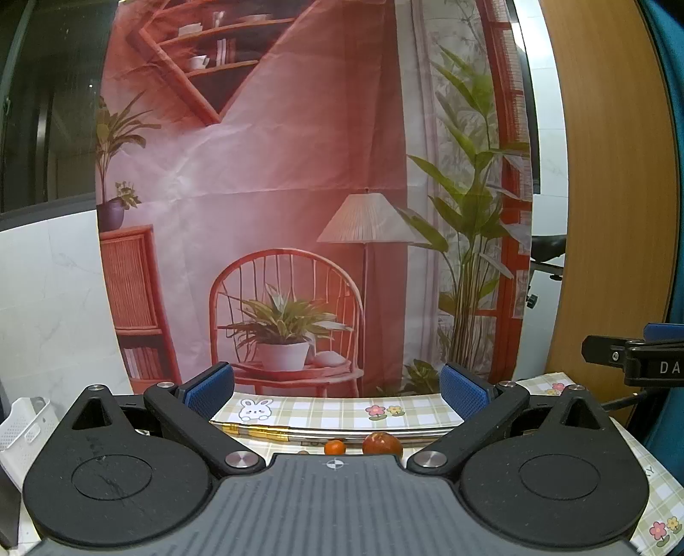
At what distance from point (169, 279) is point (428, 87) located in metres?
0.82

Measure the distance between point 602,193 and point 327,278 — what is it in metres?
0.71

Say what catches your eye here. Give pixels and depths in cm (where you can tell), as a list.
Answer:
- wooden partition (606, 193)
- printed cloth backdrop (299, 180): 71.1 cm

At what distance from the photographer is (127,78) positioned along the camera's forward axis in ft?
1.95

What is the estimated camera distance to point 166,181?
68.5 centimetres

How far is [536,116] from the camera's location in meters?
1.04

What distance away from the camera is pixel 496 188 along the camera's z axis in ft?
2.41

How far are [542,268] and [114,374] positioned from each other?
1.71 meters

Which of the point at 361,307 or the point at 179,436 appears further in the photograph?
the point at 361,307

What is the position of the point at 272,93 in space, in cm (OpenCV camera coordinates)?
(-15.1, -46.5, 64.8)

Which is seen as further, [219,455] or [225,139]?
[225,139]

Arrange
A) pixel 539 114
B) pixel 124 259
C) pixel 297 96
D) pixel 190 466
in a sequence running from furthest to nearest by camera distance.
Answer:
pixel 539 114 > pixel 124 259 > pixel 297 96 > pixel 190 466

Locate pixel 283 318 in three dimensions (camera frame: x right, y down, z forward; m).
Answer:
(-0.132, 0.074, 0.797)

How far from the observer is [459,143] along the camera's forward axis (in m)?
0.70

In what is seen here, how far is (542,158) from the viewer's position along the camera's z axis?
3.533 ft

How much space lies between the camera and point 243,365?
2.716 feet

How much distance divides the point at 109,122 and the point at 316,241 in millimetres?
681

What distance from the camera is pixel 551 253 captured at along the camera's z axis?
0.90 metres
